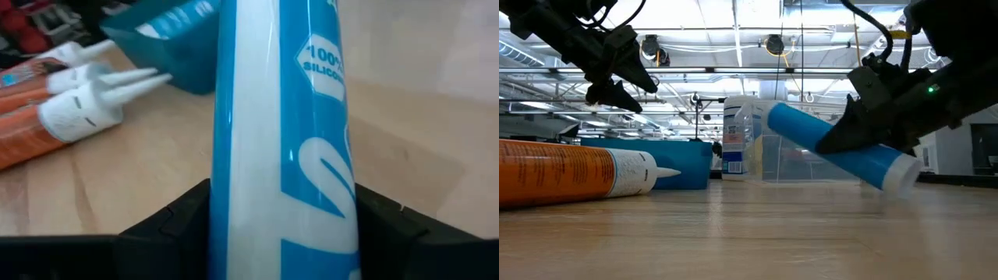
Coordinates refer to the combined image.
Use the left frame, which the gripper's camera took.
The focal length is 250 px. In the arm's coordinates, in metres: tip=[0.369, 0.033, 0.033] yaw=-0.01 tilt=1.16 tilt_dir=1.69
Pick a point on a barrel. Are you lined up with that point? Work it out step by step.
Barrel: pixel (281, 178)
Going straight down, the gripper lands at: (274, 184)
Error right in the image ≈ 0.008 m
Error up in the image ≈ -0.023 m (measured parallel to the ground, though from here the point appears above the landing spot)
Image right, in the arm's axes = (cos(yaw), sin(yaw)) = (cos(-0.01), sin(-0.01)) = (1.000, -0.010)
Image up, in the arm's axes = (-sin(yaw), cos(yaw)) = (0.010, 1.000)
Move = error right * image right + error up * image up = 0.008 * (1.000, -0.010) + (-0.023) * (0.010, 1.000) = (0.008, -0.023) m
New position = tip + move = (0.369, 0.033) + (0.008, -0.023) = (0.377, 0.010) m
Distance to move = sqrt(0.008^2 + (-0.023)^2) = 0.024 m
Lined up (within 0.02 m)? 0.024 >= 0.02, so no
